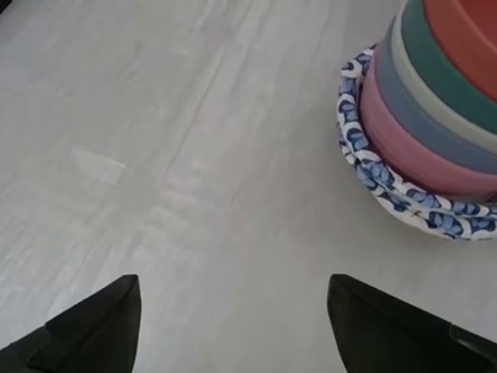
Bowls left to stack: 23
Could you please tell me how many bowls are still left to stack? There are 23 bowls left to stack.
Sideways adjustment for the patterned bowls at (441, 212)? right by 0.126 m
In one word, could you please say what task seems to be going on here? Stacking
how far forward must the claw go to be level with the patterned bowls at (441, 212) approx. 0.114 m
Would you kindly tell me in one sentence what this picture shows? The picture shows a colourful stack of nested bowls on a pale surface, with two black gripper fingers in the foreground.
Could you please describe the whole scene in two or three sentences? A pile of nested, bowl-like pieces in red, green, cream, blue-grey and pink sits in a white one with a blue pattern, partly cut off at the right edge. The pale, slightly shiny surface around it is mostly empty. Two dark gripper fingers reach in from the bottom of the view.
